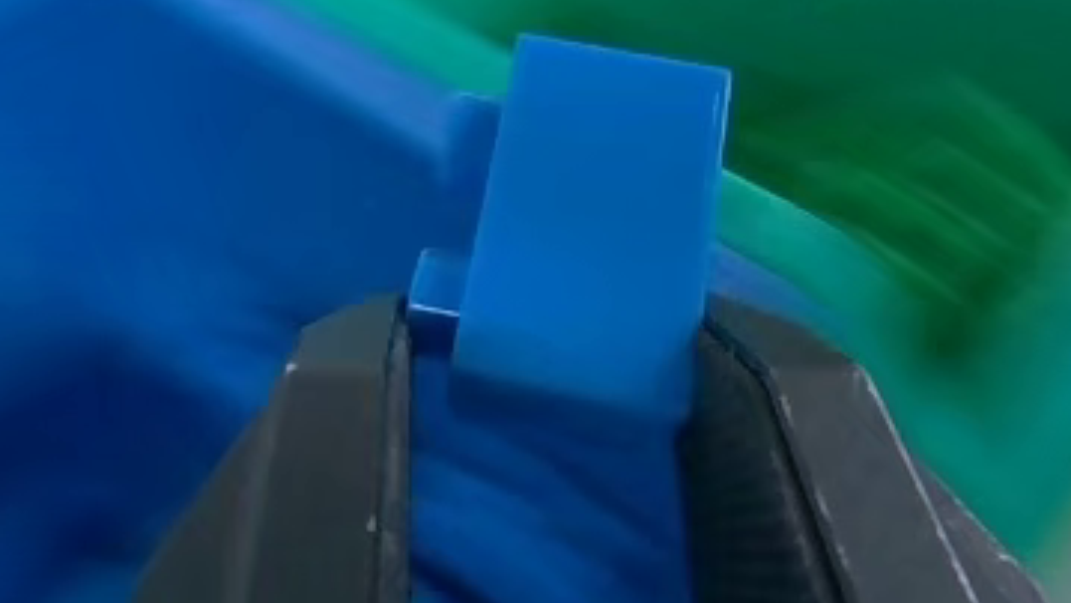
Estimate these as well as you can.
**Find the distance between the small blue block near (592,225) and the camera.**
About 0.090 m.

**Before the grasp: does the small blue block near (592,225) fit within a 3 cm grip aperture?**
Yes

